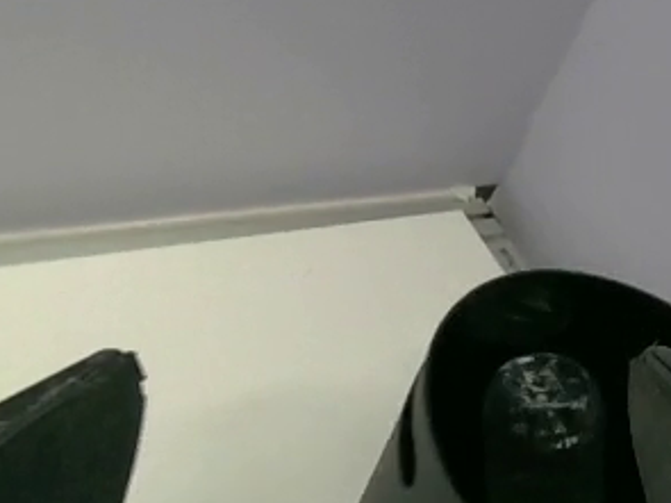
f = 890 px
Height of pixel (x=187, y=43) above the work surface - 175 mm.
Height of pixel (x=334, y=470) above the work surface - 0 mm.
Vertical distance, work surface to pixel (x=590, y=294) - 247 mm.
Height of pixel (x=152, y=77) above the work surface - 145 mm.
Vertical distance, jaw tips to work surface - 419 mm.
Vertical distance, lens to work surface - 530 mm.
